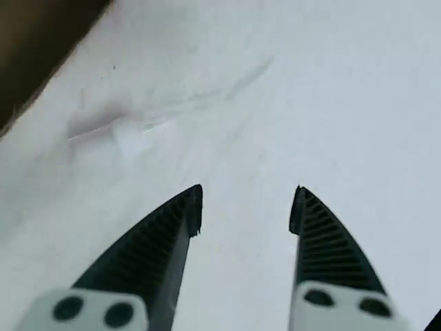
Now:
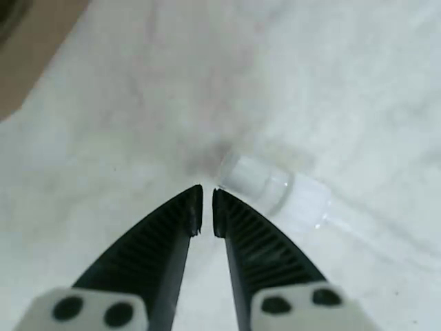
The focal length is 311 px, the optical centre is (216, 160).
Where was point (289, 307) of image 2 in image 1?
on the gripper
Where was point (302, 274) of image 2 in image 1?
on the gripper
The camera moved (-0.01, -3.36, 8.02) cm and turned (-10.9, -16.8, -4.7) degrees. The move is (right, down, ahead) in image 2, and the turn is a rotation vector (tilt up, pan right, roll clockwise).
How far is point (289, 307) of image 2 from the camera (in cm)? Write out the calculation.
Same point in image 1: it moves with the camera, so can't triangulate
Depth ≈ 7.5 cm
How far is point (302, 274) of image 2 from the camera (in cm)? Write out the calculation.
Same point in image 1: it moves with the camera, so can't triangulate
Depth ≈ 8.8 cm
